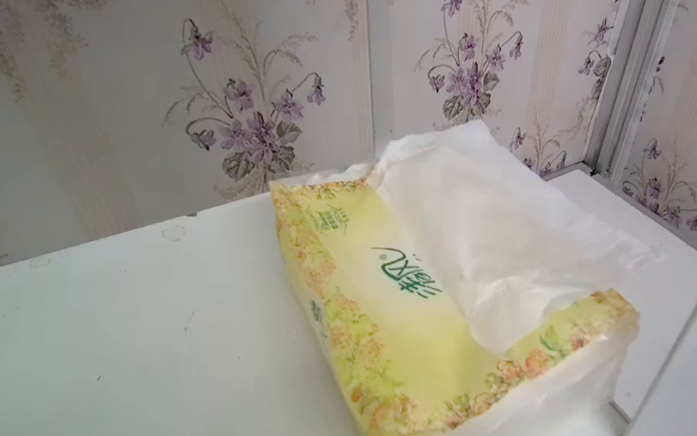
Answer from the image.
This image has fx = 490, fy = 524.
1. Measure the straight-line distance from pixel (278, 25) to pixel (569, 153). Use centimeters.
42.5 centimeters.
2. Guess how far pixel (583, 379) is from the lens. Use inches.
5.8 inches.
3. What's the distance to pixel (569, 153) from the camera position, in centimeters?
63.1 centimeters.
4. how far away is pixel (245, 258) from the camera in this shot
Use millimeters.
246 millimeters.
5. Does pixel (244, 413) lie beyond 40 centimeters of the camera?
Nope.
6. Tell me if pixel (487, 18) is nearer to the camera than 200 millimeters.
Nope.
